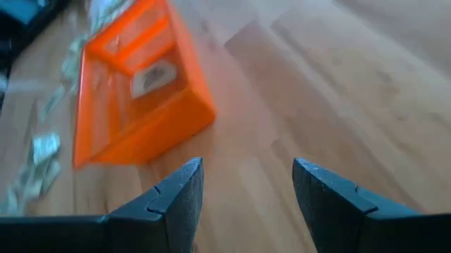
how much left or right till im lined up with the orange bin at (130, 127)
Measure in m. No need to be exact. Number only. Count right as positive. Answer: -0.08
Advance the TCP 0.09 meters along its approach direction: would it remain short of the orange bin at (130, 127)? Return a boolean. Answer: false
